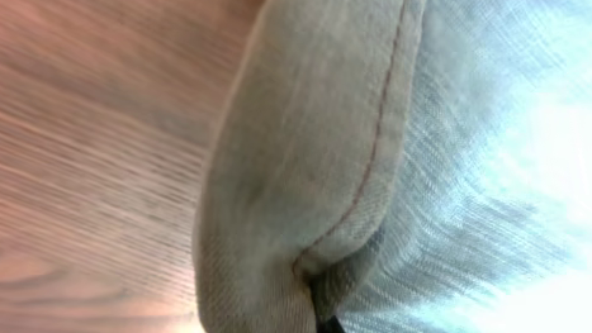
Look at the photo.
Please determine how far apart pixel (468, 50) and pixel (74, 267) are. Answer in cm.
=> 17.8 cm
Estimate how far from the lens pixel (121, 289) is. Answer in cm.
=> 18.0 cm
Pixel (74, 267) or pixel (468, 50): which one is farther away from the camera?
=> pixel (74, 267)
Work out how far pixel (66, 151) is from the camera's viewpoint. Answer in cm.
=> 15.4 cm
